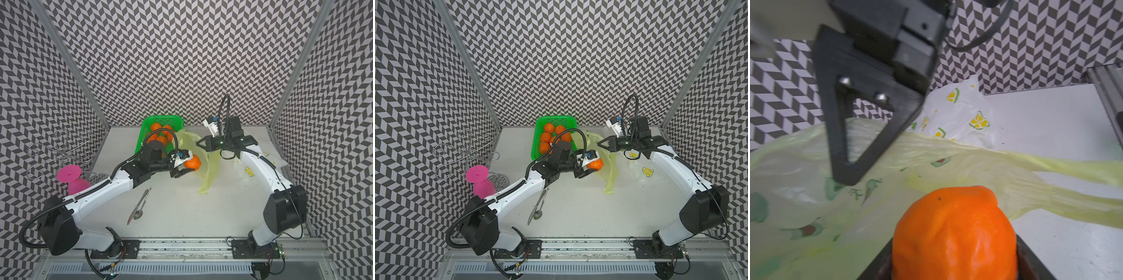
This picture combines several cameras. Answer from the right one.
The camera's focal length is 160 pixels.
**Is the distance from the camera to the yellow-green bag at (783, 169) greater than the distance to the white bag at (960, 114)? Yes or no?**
No.

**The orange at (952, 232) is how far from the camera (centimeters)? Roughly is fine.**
6

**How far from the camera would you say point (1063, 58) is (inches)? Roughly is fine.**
18

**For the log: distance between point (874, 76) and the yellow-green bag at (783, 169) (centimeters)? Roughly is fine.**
8

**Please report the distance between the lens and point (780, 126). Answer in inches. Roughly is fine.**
15

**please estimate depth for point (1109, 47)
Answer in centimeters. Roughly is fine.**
41

